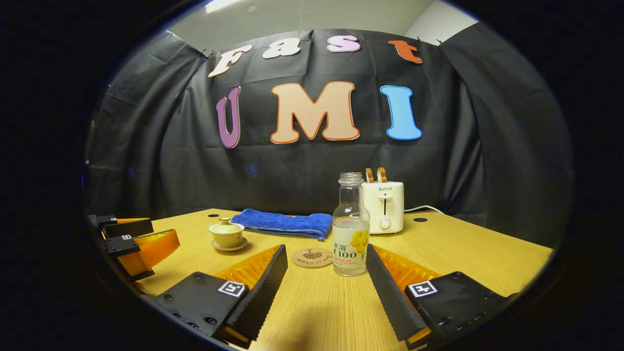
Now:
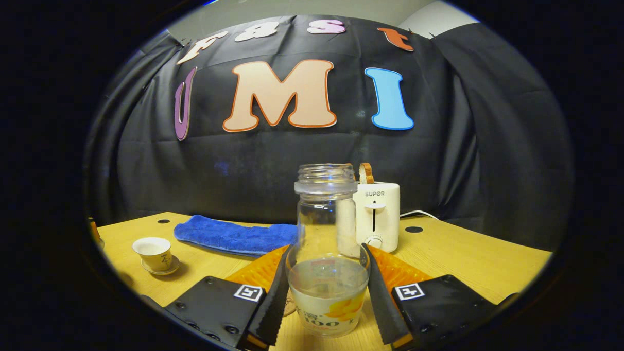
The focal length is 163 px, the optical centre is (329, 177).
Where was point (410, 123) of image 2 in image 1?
[419, 134]
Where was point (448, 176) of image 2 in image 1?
[453, 177]
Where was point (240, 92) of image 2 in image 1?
[282, 111]
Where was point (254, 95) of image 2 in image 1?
[293, 114]
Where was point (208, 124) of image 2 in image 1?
[256, 136]
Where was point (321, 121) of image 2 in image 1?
[347, 135]
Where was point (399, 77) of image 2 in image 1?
[409, 92]
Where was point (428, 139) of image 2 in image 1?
[434, 146]
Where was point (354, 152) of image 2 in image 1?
[374, 159]
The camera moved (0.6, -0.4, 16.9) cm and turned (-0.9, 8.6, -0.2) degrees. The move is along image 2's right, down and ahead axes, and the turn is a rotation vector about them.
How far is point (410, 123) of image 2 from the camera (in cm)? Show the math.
Match in image 1: (419, 134)
Lens distortion: too large to triangulate
Estimated depth ≈ 55.0 cm
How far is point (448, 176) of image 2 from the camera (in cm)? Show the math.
Match in image 1: (453, 177)
Lens distortion: too large to triangulate
Estimated depth ≈ 56.6 cm
